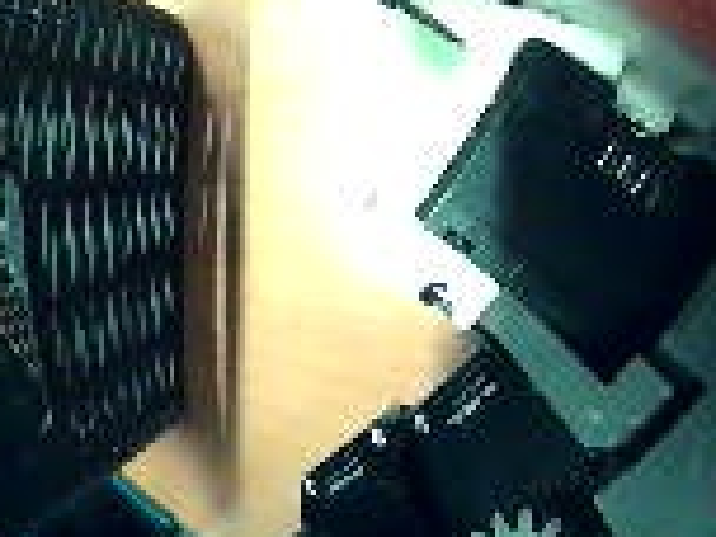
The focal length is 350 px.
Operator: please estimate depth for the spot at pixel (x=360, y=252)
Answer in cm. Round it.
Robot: I'd say 14 centimetres.
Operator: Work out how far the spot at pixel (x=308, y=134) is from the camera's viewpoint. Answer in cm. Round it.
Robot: The depth is 13 centimetres.
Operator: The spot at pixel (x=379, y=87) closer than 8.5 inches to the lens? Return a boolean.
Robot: true
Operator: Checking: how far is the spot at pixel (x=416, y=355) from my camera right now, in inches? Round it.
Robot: 6 inches, roughly.
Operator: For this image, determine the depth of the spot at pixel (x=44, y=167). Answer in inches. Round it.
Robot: It's 3 inches away.
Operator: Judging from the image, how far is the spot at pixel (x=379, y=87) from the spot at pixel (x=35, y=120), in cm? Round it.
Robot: Somewhere around 12 centimetres.
